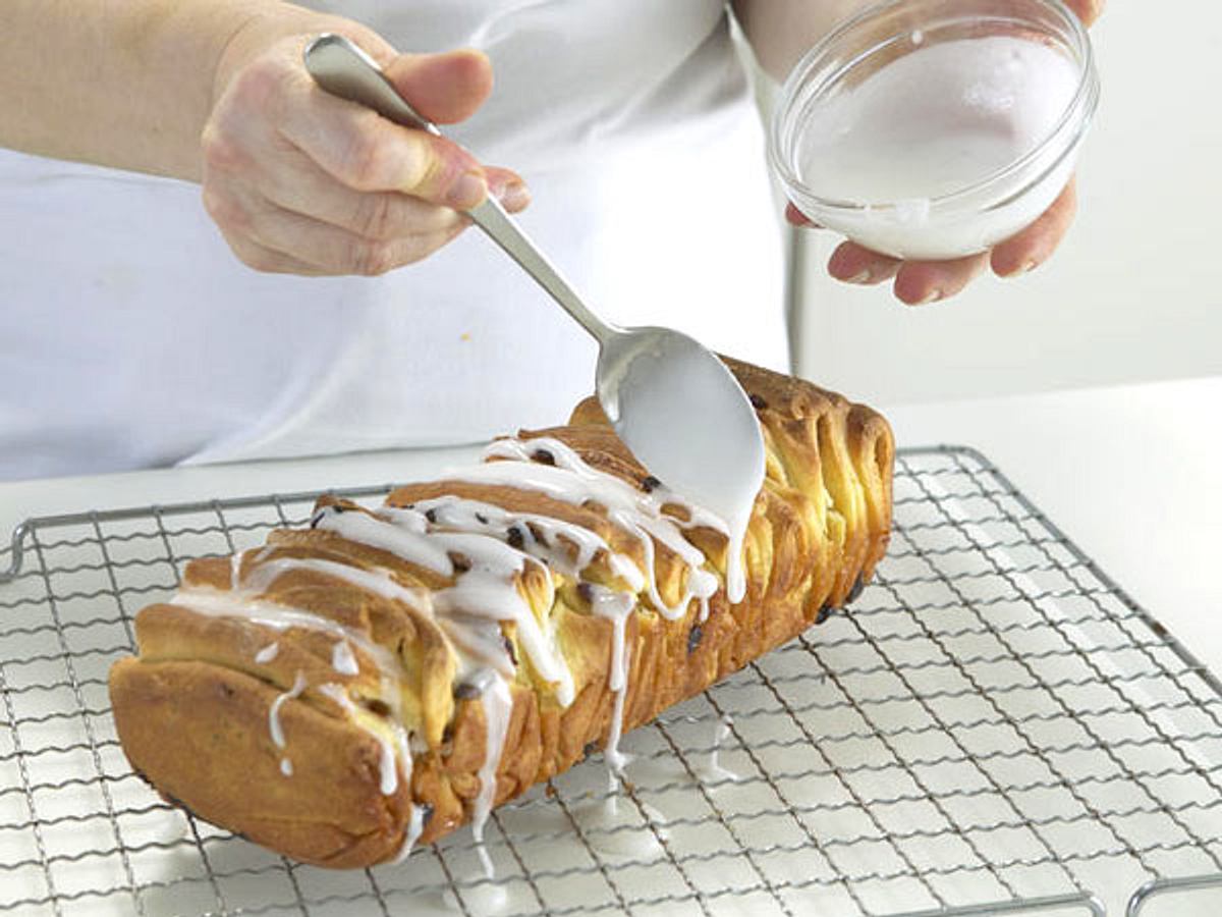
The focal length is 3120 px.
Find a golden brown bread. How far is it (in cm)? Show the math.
Position in the image: (415, 642)
Opposite edges: (128, 758), (886, 477)
Size in pixels = √((886 - 128)² + (758 - 477)²) = 808 px
Real size ≈ 24.2 cm
Distance from the camera = focal length × real size / size in pixels = 3120 × 24.2 / 808 = 93.4 cm
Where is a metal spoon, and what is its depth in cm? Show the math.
Position in the image: (631, 361)
Opposite edges: (320, 38), (753, 500)
Size in pixels = √((753 - 320)² + (500 - 38)²) = 633 px
Real size ≈ 20.4 cm
Distance from the camera = focal length × real size / size in pixels = 3120 × 20.4 / 633 = 100.5 cm
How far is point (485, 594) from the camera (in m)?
0.933
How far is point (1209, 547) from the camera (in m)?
1.141
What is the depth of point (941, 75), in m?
1.018
